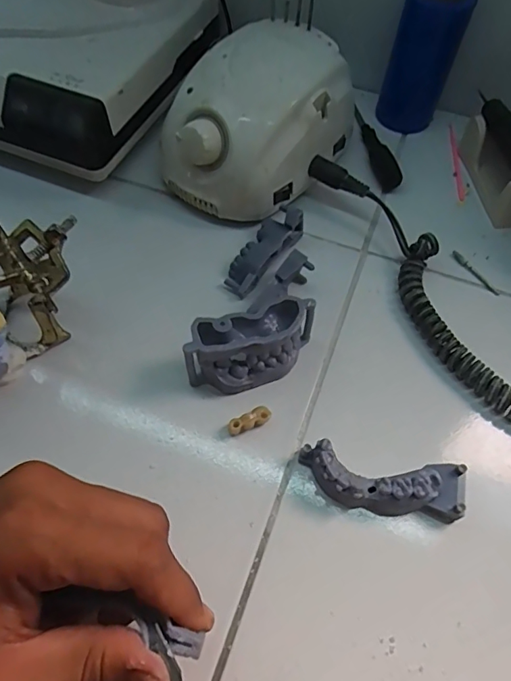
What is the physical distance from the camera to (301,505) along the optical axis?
26.6 cm

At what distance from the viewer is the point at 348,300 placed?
336 millimetres

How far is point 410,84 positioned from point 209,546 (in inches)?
14.73

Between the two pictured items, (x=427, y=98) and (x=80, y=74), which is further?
(x=427, y=98)

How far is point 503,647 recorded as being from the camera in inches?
9.21

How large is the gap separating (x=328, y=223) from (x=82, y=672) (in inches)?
12.09

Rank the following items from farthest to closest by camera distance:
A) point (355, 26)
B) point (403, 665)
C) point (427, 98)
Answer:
1. point (355, 26)
2. point (427, 98)
3. point (403, 665)

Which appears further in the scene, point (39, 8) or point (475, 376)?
point (39, 8)

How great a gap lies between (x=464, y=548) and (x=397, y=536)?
35 millimetres

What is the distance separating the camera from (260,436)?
0.286 meters

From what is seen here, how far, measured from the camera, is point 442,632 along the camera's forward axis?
0.237 m

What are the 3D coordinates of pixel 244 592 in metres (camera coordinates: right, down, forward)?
(-0.006, 0.126, 0.244)

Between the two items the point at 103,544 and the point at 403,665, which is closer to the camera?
the point at 103,544

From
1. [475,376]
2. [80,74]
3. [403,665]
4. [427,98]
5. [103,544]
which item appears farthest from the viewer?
[427,98]

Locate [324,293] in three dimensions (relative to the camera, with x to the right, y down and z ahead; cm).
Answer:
(4.8, -3.3, 34.1)

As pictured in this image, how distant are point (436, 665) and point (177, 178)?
331 mm

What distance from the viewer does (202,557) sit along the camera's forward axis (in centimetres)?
25.2

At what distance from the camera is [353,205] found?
1.228 feet

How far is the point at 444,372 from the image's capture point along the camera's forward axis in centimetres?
31.0

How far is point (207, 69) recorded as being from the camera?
34.1cm

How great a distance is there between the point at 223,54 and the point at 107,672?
1.185 ft

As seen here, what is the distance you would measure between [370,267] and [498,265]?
0.308 feet

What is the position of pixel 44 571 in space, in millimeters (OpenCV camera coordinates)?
(-76, 83, 176)
